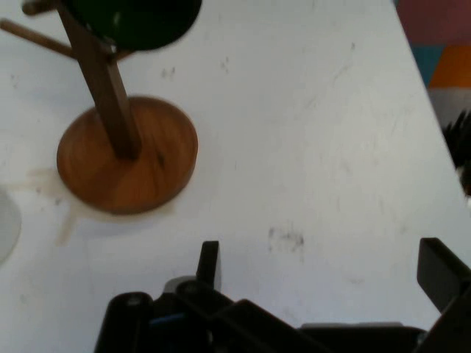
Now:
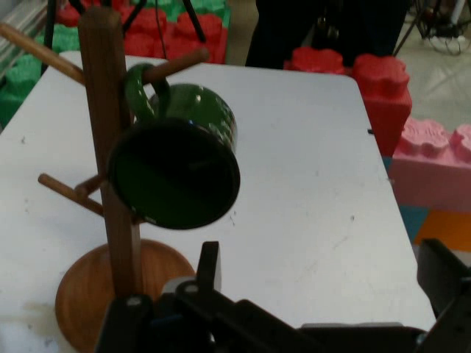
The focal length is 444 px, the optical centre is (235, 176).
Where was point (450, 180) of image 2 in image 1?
[464, 9]
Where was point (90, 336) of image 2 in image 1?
[97, 189]
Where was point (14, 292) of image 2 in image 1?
[16, 162]
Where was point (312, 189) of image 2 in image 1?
[308, 24]
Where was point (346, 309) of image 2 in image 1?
[349, 137]
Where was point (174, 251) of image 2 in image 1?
[167, 104]
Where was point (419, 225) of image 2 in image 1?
[432, 65]
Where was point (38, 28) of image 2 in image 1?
out of view
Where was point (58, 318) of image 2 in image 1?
[62, 177]
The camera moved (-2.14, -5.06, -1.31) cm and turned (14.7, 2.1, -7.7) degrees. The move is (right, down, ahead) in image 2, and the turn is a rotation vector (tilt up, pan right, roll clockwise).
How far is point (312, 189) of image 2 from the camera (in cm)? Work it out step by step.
Same point in image 1: (308, 24)
Lens distortion: small
Corrected for the turn = (308, 24) rotated by (-14.7, -2.1, 7.7) degrees = (299, 153)
Disparity in y = 153 - 189 = -36 px
Pixels from centre = 153 - 176 = -23 px
Depth = (focal length × move down - pixels from centre × move ahead) / disparity = (444 × (-5.06) - (-23) × (-1.31)) / (-36) = (-2246.64 - 30.13) / (-36) = -2276.77 / (-36) = 63.2 cm
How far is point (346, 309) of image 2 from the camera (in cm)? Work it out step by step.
Same point in image 1: (349, 137)
Lens distortion: small
Corrected for the turn = (349, 137) rotated by (-14.7, -2.1, 7.7) degrees = (330, 266)
Disparity in y = 266 - 309 = -43 px
Pixels from centre = 266 - 176 = 90 px
Depth = (focal length × move down - pixels from centre × move ahead) / disparity = (444 × (-5.06) - 90 × (-1.31)) / (-43) = (-2246.64 - (-117.9)) / (-43) = -2128.74 / (-43) = 49.5 cm
